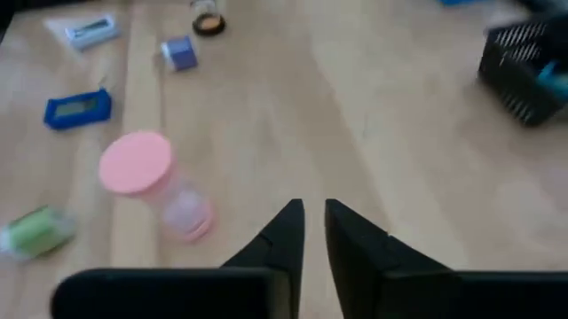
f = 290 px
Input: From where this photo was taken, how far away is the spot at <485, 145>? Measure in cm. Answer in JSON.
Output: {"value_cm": 27.9}
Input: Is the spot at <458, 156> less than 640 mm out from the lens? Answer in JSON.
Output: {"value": true}
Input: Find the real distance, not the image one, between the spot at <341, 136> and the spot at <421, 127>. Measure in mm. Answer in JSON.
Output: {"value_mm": 84}
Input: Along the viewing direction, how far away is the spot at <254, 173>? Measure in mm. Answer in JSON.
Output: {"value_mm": 275}
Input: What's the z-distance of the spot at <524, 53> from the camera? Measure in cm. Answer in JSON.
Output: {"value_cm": 31.6}
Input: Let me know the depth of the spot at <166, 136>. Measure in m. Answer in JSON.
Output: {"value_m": 0.303}
